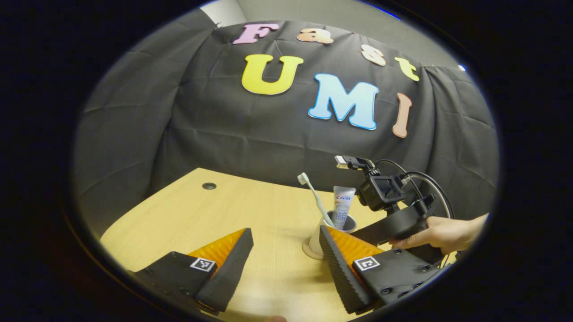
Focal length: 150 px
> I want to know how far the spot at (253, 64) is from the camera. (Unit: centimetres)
approx. 65.6 cm
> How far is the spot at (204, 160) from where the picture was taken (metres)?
approx. 0.792 m
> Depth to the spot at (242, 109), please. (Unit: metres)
approx. 0.725 m
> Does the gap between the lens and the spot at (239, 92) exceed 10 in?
yes
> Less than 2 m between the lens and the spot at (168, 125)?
yes
